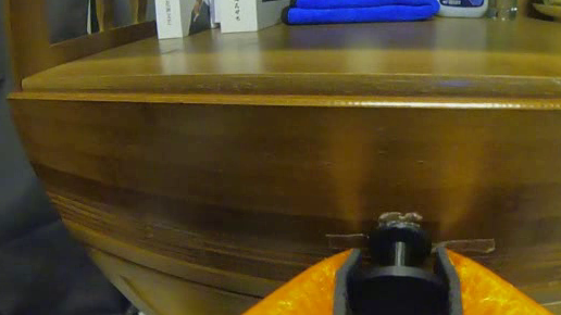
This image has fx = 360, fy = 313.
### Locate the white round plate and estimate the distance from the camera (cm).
I'd need a view that shows the white round plate, and this one doesn't.

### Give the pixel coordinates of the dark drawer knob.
(x=398, y=252)

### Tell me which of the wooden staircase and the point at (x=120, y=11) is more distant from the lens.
I'd need a view that shows the wooden staircase, and this one doesn't.

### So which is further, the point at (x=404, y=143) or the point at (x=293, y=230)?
The point at (x=293, y=230)

